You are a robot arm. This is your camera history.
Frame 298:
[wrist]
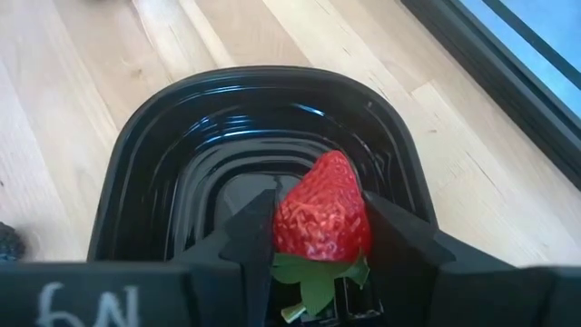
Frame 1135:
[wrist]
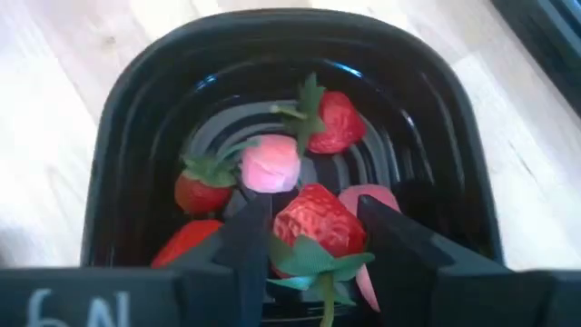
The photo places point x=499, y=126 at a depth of 172 millimeters.
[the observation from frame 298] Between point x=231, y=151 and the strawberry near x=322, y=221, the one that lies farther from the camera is point x=231, y=151.
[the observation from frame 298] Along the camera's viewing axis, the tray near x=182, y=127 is 165 millimeters out.
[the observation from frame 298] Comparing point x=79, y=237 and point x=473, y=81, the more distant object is point x=473, y=81.
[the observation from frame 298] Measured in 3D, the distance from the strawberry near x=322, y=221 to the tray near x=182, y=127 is 111 millimeters.
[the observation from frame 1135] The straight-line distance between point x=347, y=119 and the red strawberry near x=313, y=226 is 60 millimeters.
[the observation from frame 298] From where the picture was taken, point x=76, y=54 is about 211 millimeters away.
